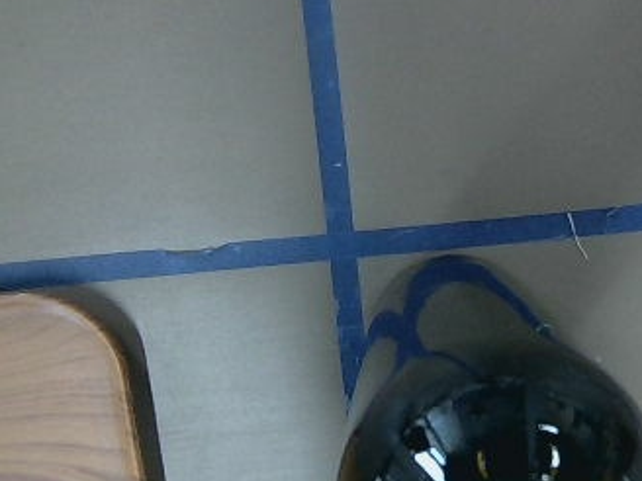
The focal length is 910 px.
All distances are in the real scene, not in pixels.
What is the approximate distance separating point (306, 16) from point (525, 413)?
7.64 inches

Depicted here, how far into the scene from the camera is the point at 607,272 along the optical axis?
0.33 metres

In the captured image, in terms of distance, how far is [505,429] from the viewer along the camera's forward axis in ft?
0.57

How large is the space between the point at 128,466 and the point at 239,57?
6.23 inches

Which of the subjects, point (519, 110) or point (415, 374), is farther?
point (519, 110)

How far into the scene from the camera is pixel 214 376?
0.35m

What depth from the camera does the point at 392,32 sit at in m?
0.32

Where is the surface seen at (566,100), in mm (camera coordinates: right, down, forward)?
(88, -51, 322)

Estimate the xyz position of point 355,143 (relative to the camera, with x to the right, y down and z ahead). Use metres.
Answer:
(0.013, -0.035, 0.331)

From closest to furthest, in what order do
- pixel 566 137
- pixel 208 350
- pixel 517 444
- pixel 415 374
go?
pixel 517 444
pixel 415 374
pixel 566 137
pixel 208 350

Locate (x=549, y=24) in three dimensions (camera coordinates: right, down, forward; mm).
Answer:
(80, -77, 319)

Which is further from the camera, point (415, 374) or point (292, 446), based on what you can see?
point (292, 446)

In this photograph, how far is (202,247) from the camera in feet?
1.12

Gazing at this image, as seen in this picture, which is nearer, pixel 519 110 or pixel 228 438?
pixel 519 110

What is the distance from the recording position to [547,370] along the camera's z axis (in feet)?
0.59

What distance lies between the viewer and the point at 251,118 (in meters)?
0.33

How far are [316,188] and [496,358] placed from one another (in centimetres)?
15.8

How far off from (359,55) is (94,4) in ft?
0.30

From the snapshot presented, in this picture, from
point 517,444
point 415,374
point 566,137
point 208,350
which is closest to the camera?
point 517,444

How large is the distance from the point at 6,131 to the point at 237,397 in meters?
0.12

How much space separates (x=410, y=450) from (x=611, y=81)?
0.19 meters

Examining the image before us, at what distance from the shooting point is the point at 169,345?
34.7cm

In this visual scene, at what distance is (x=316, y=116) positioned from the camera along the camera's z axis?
331 mm
